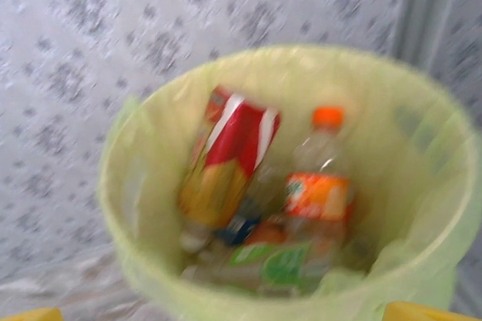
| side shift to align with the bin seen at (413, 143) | 159 mm to the right |
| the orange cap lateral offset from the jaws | 110 mm to the right |
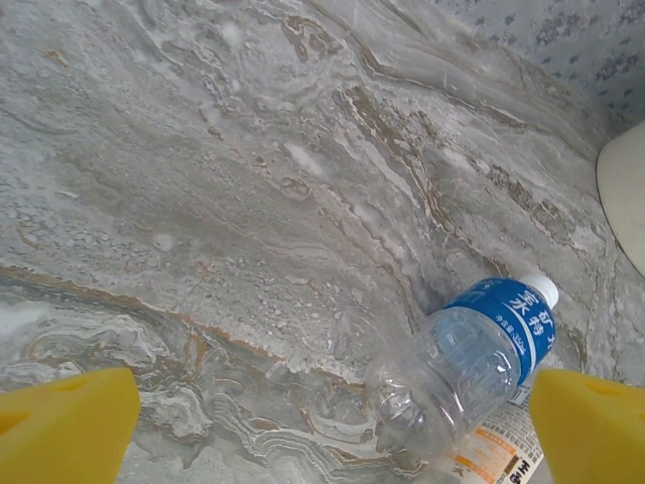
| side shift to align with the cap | 153 mm to the right |
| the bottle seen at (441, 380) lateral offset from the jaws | 57 mm to the right |
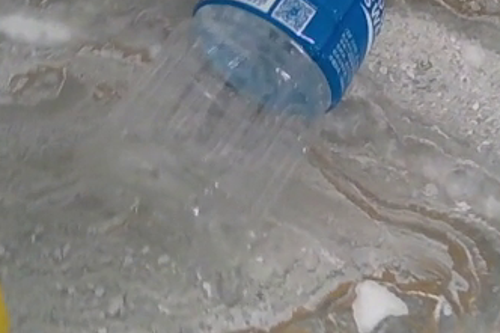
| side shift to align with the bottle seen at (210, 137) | 35 mm to the left |
